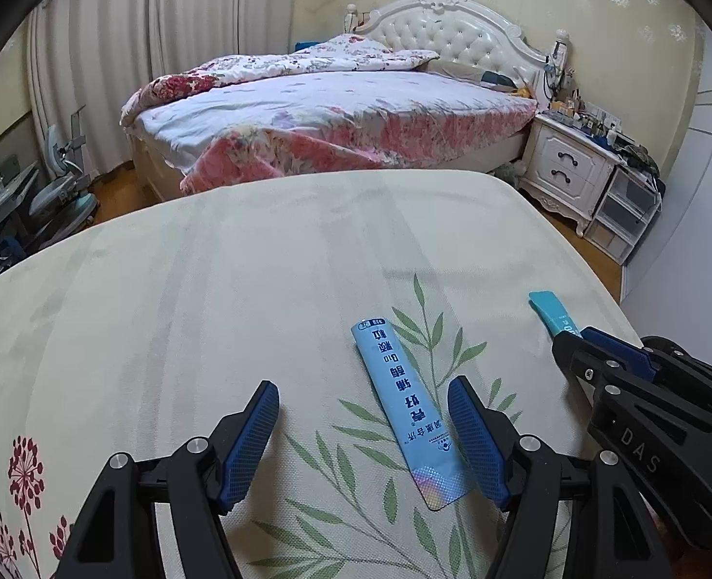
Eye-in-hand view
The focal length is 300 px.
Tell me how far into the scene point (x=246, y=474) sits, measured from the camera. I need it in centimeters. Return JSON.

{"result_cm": 7.3}

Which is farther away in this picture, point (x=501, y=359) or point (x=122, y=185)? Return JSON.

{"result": "point (x=122, y=185)"}

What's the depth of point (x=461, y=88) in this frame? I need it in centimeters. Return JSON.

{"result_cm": 102.1}

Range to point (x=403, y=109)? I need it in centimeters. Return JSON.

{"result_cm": 60.7}

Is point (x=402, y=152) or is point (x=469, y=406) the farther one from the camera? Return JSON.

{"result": "point (x=402, y=152)"}

